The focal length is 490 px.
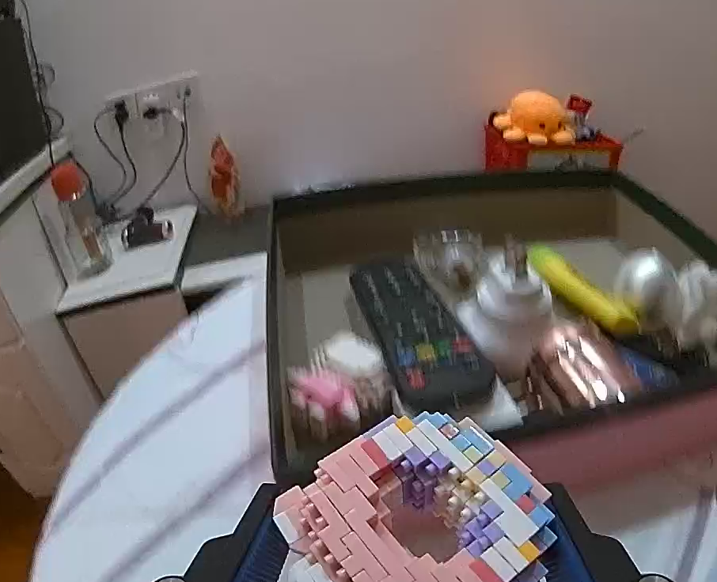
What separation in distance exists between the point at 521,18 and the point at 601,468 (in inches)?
50.89

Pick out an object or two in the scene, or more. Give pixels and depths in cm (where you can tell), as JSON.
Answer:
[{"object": "pink brick donut", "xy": [415, 543]}, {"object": "pink box", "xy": [673, 432], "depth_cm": 17.8}]

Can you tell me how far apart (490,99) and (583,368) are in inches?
48.06

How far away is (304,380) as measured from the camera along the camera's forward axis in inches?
8.84

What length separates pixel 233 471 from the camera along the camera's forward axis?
0.216 metres

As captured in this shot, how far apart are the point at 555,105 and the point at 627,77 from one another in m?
0.424

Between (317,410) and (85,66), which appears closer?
(317,410)

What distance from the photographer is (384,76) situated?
117.4cm

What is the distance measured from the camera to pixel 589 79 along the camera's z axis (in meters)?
1.234

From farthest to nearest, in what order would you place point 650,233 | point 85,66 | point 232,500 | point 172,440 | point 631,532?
point 85,66, point 650,233, point 172,440, point 232,500, point 631,532

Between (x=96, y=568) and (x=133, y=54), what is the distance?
1200mm

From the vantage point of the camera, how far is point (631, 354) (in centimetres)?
23.4

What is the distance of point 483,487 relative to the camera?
0.324 feet

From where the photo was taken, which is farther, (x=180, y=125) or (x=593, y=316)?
(x=180, y=125)

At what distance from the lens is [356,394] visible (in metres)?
0.219

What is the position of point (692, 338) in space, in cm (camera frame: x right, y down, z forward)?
(19.1, 2.1, 23.3)

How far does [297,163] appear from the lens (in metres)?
1.265

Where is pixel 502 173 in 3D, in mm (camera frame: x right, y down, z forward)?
(107, -92, 356)
